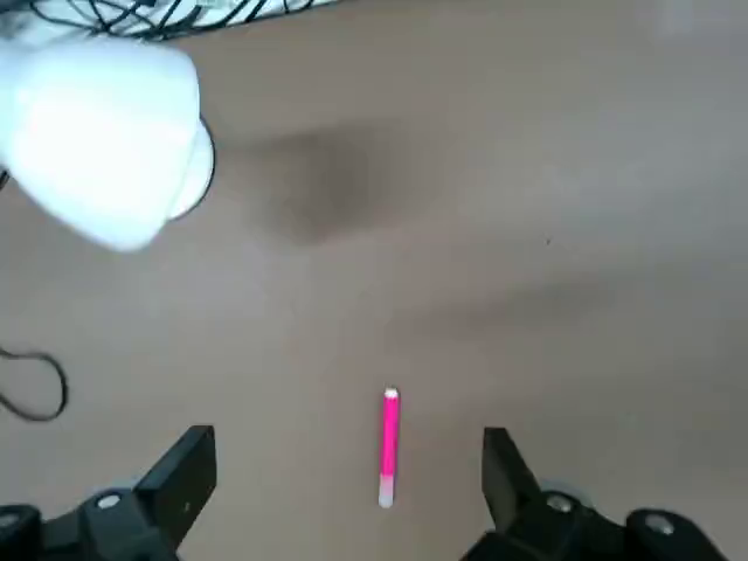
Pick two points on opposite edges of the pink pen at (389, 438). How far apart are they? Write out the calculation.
True size ≈ 13.7 cm
Edges: (386, 507), (392, 388)
Apparent size = √((392 − 386)² + (507 − 388)²) = 119 px
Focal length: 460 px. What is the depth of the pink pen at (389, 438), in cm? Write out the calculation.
Depth = focal length × true size / apparent size = 460 × 13.7 / 119 = 53.0 cm
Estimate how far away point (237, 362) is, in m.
0.504
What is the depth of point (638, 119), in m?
0.489
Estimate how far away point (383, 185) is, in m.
0.493
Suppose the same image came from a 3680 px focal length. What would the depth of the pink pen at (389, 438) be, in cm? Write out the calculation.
Depth = focal length × true size / apparent size = 3680 × 13.7 / 119 = 423.7 cm
